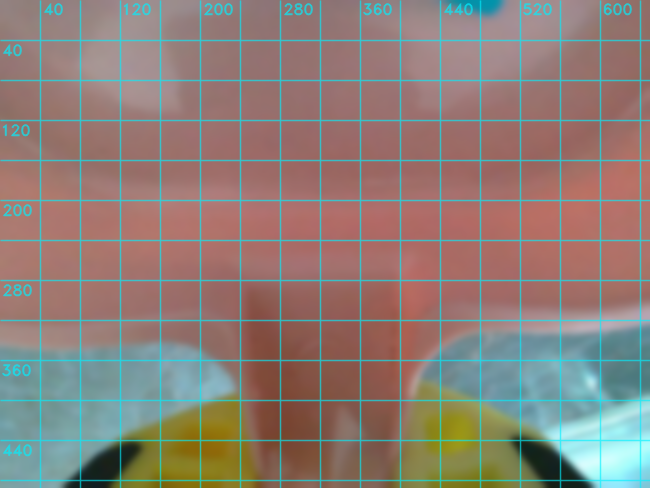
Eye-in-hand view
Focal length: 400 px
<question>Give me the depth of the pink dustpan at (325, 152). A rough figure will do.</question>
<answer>Roughly 7 cm</answer>
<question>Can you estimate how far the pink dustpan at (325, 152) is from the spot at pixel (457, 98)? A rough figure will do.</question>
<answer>Roughly 3 cm</answer>
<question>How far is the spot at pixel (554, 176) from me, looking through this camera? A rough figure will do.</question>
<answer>Roughly 7 cm</answer>
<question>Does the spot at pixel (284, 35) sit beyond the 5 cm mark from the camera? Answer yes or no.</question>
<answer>Yes</answer>
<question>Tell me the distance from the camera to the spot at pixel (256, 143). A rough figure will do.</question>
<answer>Roughly 7 cm</answer>
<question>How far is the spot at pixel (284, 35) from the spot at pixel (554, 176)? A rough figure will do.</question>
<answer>Roughly 6 cm</answer>
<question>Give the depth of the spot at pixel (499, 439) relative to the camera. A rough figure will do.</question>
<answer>Roughly 6 cm</answer>
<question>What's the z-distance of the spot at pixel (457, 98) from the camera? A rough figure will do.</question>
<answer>Roughly 7 cm</answer>
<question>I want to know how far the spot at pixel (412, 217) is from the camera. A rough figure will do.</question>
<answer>Roughly 7 cm</answer>
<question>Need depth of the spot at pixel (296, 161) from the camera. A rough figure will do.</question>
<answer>Roughly 7 cm</answer>
